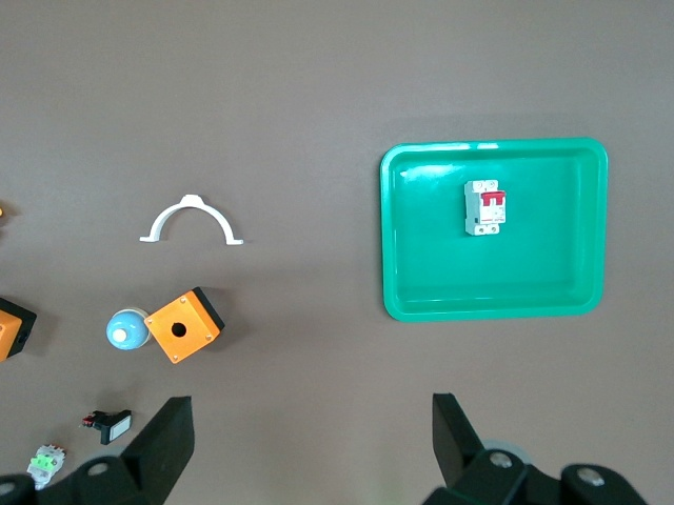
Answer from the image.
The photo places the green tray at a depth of 63.3 centimeters.
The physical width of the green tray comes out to 33.0 centimeters.
